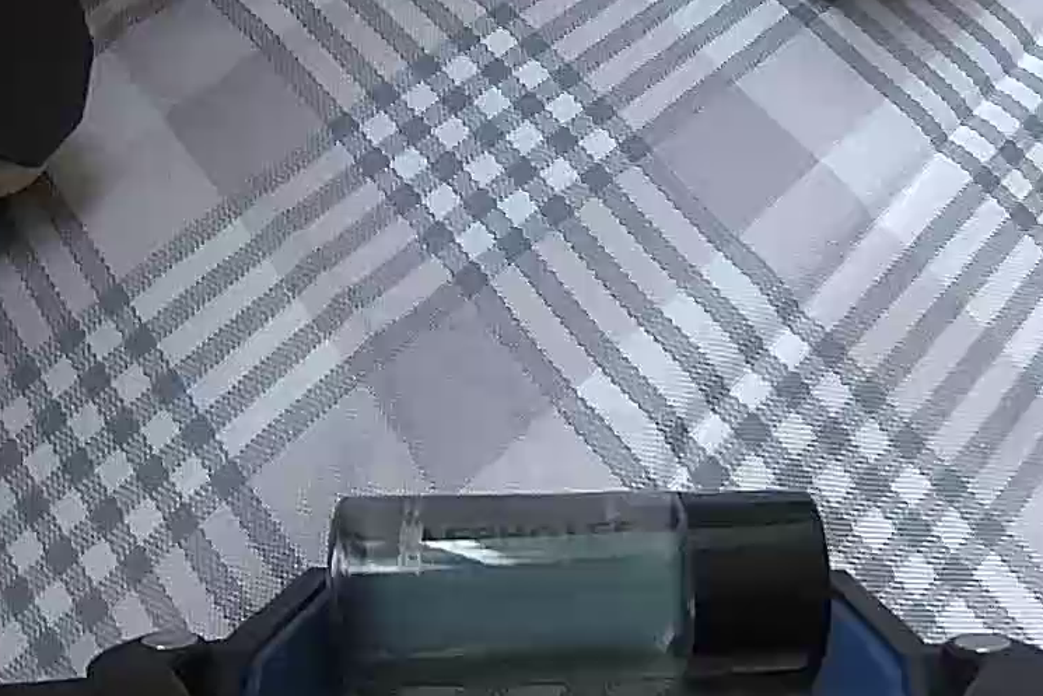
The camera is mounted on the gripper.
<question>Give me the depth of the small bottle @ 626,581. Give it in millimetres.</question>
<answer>122</answer>
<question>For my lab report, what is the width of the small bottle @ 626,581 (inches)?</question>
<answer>0.9</answer>
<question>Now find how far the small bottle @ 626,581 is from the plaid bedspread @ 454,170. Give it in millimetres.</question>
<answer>95</answer>
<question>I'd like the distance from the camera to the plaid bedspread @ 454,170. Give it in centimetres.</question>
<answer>18.9</answer>
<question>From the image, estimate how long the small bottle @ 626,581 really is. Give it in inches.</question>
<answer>2.4</answer>
